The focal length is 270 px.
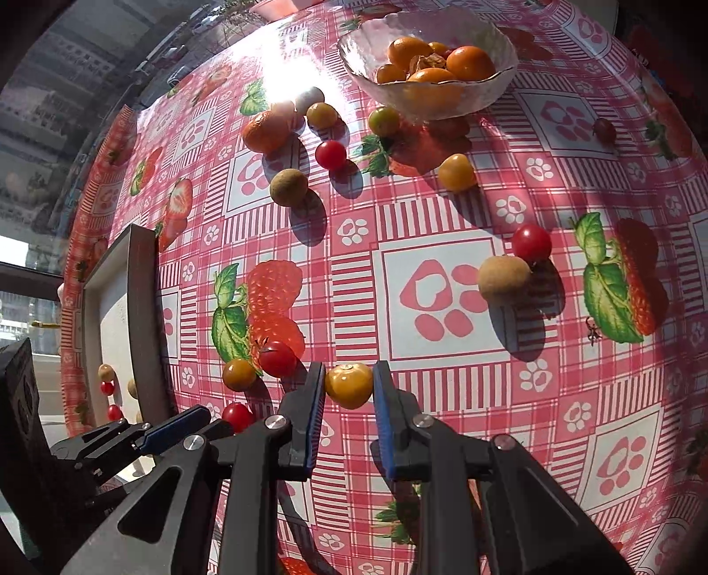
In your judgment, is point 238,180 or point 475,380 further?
point 238,180

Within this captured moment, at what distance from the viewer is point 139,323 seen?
0.667 ft

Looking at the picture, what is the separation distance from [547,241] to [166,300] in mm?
302

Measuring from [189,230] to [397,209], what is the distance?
0.643ft

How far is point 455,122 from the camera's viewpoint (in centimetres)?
14.8

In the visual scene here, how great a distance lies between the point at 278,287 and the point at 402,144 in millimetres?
129

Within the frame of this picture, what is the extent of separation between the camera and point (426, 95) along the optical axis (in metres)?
0.116

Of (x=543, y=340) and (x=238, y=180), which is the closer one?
(x=543, y=340)

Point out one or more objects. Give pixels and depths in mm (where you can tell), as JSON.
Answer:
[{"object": "red tomato", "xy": [531, 242], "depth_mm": 109}, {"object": "yellow tomato", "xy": [350, 384], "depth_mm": 108}, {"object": "longan", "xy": [503, 280], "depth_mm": 111}, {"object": "glass bowl", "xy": [496, 84]}]

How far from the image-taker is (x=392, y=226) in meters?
0.155

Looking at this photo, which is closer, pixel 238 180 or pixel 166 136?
pixel 238 180

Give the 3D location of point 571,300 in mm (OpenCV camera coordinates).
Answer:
(124, -1, 113)

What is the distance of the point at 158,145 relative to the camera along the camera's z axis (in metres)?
0.303

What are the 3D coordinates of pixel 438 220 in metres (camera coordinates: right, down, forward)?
(0.053, -0.047, 0.146)

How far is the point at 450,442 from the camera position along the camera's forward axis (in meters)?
0.066

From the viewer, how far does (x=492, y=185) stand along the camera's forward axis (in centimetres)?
13.6

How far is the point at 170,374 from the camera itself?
0.212m

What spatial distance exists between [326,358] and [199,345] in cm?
11.7
